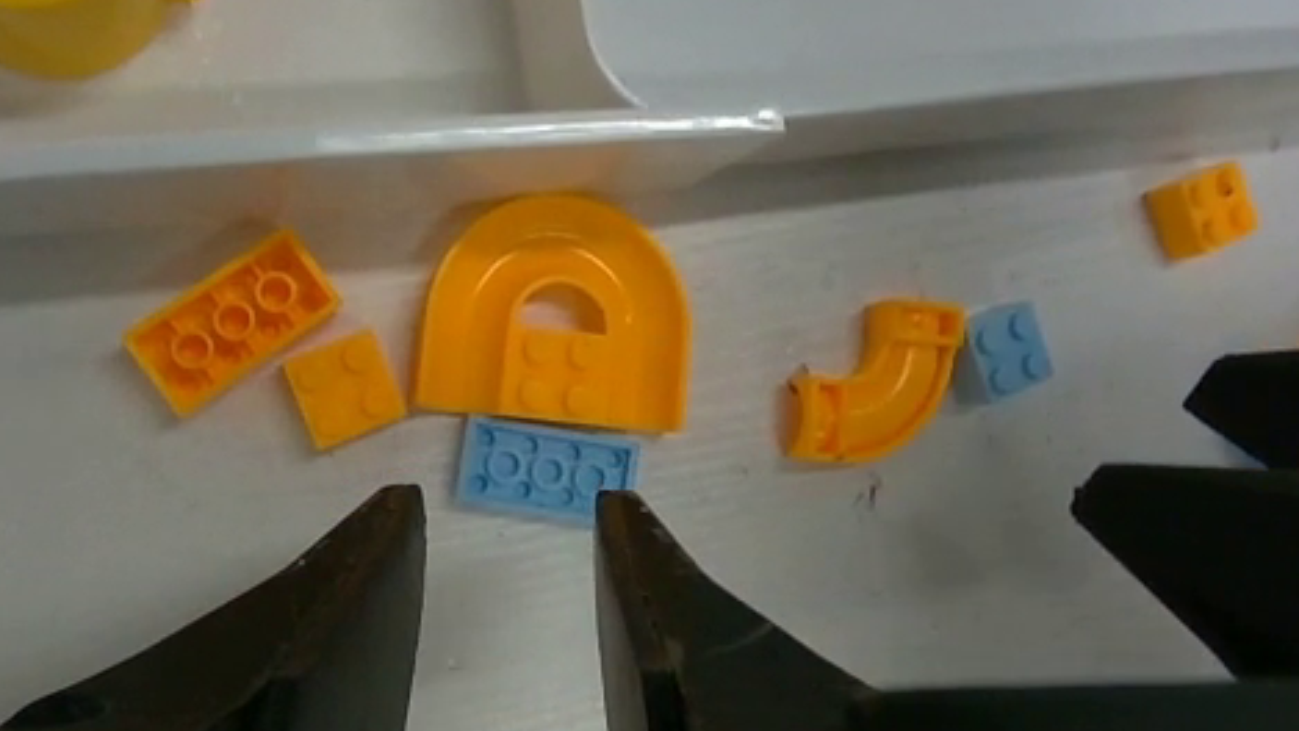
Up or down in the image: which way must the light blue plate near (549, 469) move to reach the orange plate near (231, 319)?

up

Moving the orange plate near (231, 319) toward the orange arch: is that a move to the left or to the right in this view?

right

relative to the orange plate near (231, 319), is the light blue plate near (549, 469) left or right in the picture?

right

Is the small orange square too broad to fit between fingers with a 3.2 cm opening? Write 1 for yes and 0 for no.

0

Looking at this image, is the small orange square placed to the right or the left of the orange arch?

left

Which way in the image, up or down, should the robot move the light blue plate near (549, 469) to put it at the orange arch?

up

